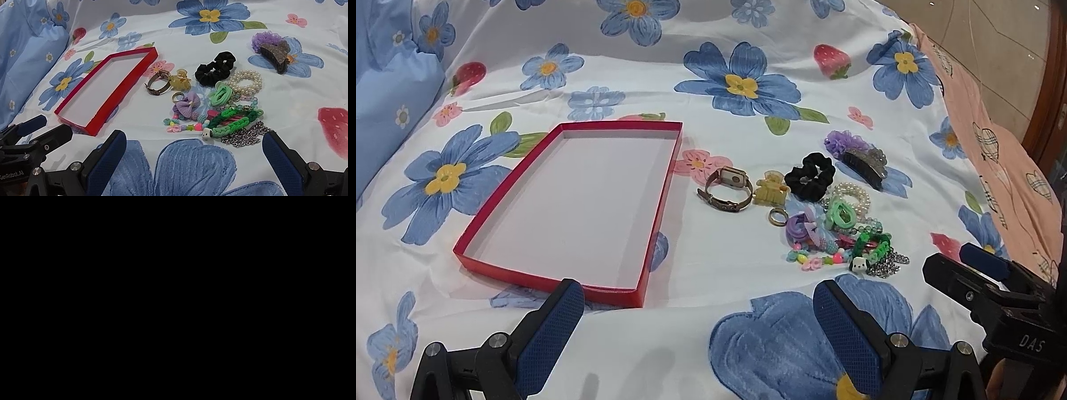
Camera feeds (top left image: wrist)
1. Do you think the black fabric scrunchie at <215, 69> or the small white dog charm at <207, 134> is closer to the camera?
The small white dog charm.
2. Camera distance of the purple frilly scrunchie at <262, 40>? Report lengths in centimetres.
About 35.2 centimetres.
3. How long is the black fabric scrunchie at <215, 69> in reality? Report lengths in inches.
About 3.5 inches.
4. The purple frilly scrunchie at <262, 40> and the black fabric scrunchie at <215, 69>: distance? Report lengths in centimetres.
About 14.5 centimetres.
